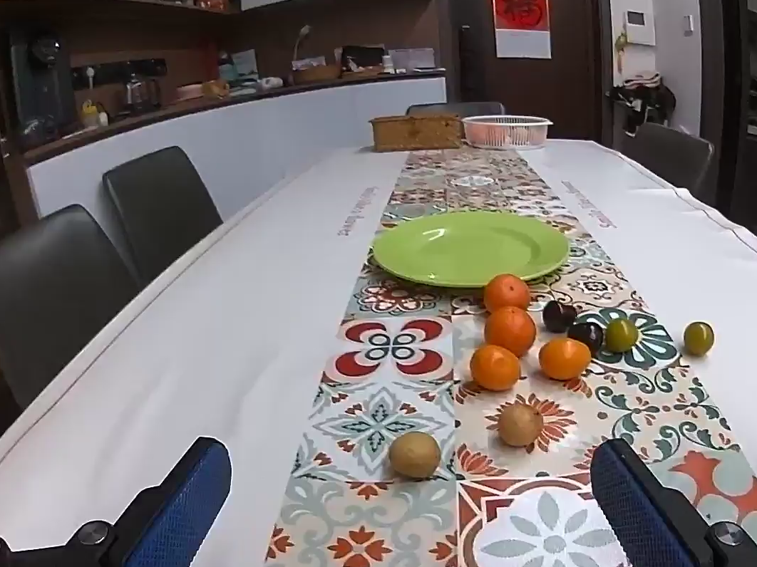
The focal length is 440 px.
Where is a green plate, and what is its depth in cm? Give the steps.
Pixel: (449, 248)
Edge pixels: (373, 249), (568, 249)
Apparent size = 568 - 373 = 195 px
True size ≈ 21.5 cm
Depth = focal length × true size / apparent size = 440 × 21.5 / 195 = 48.5 cm
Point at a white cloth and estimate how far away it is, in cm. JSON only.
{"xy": [223, 348], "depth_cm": 37.0}
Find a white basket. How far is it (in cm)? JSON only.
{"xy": [480, 129], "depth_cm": 113.2}
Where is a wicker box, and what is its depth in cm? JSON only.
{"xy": [393, 133], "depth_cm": 116.7}
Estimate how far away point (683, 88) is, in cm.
168.2
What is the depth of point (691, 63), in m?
1.546
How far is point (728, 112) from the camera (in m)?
1.496
